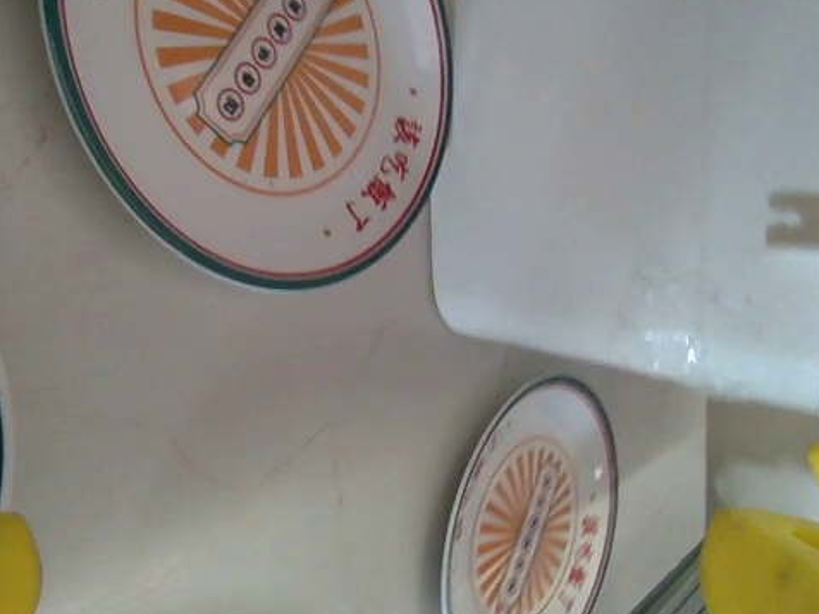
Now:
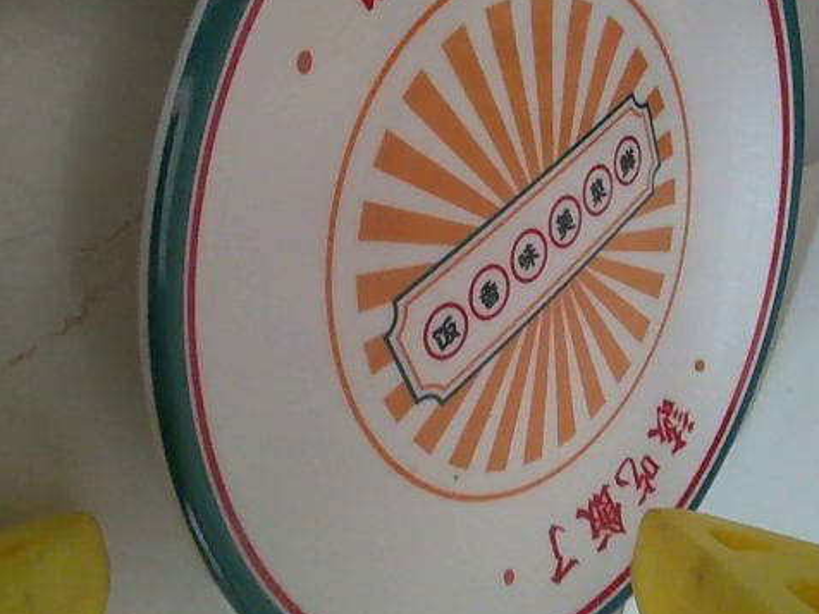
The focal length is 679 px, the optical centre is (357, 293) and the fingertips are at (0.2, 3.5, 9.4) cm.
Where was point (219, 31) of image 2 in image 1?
out of view
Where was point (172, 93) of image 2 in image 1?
[45, 29]
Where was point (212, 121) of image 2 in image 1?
[63, 37]
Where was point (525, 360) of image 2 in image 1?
[288, 111]
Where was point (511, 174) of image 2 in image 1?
[234, 11]
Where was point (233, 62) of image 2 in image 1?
[62, 4]
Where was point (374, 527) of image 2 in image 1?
[235, 220]
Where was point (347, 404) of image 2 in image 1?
[190, 153]
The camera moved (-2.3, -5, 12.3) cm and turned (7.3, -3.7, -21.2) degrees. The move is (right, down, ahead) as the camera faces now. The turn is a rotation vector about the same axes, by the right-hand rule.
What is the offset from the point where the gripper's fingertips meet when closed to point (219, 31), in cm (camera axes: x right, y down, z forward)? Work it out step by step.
Match in image 1: out of view, so can't triangulate
Estimated depth ≈ 8.4 cm
Right of the camera = (x − centre x) × depth ÷ focal length = (219 − 357) × 8.4 ÷ 679 = -1.7 cm
Down from the camera = (y − centre y) × depth ÷ focal length = (31 − 293) × 8.4 ÷ 679 = -3.2 cm
Offset = (right, down, depth) − fingertips = (-1.7, -3.2, 8.4) − (0.2, 3.5, 9.4) = (-1.9, -6.7, -1.0) cm
Between the fingers? no
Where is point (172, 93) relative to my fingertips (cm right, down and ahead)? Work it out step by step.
Match in image 1: (45, 29)
Lens distortion: too large to triangulate
Estimated depth ≈ 8.8 cm
Right of the camera = (x − centre x) × depth ÷ focal length = (172 − 357) × 8.8 ÷ 679 = -2.4 cm
Down from the camera = (y − centre y) × depth ÷ focal length = (93 − 293) × 8.8 ÷ 679 = -2.6 cm
Offset = (right, down, depth) − fingertips = (-2.4, -2.6, 8.8) − (0.2, 3.5, 9.4) = (-2.6, -6.1, -0.6) cm
Between the fingers? no
